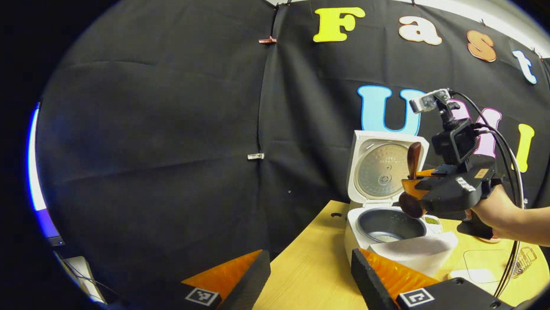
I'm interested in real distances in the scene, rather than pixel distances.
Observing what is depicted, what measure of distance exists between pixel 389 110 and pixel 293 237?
95.4cm

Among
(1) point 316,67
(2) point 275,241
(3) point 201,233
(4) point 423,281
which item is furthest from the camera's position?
(2) point 275,241

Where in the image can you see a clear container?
(479, 258)

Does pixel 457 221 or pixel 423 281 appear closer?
pixel 423 281

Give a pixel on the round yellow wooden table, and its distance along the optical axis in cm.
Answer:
(307, 299), 30.3 cm

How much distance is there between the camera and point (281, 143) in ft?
3.228

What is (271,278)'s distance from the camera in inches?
15.26

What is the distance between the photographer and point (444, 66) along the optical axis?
0.528m

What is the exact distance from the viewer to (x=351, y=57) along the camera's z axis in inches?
29.74

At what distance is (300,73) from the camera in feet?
2.902

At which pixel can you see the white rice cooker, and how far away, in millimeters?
(363,233), 380 millimeters

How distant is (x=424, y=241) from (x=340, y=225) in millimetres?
411

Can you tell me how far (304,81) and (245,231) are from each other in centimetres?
92.5

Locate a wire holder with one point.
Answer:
(524,258)

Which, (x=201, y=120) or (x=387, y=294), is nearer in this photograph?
(x=387, y=294)

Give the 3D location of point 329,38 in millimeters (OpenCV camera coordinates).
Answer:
(246, -700, 785)

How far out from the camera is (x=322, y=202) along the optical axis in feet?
3.144

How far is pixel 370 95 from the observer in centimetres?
75.3

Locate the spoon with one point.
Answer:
[414,158]

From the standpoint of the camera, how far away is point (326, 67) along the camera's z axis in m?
0.826

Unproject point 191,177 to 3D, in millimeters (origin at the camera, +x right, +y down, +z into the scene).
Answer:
(-328, 94, 685)

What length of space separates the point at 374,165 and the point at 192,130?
0.643 m

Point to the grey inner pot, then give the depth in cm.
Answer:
(390,227), 47.2 cm
